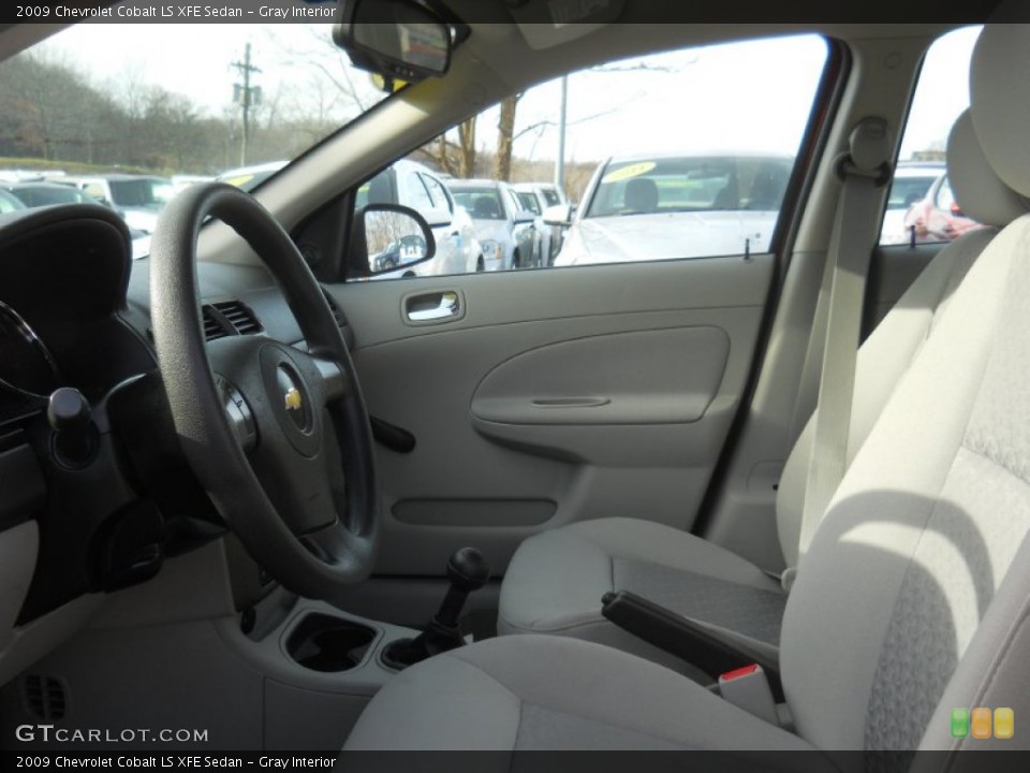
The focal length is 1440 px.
Find the distance between the gear shift lever and the camera. Report lengths in feet. Answer: 6.2 ft
distance from camera to the seat belt buckle (feet)? Answer: 5.1 ft
Estimate depth: the seat cushion at (554, 703). Report lengths in feet. Answer: 4.9 ft
For this photo, is the surface at (956, 432) or the cup holder at (329, 643) closer to the camera? Answer: The surface at (956, 432)
How far does the surface at (685, 24) lie from the point of view of this shot (feet)? Answer: 6.7 ft
Is the surface at (891, 639) farther from the camera than the surface at (297, 175), or is it the other way around? Answer: The surface at (297, 175)
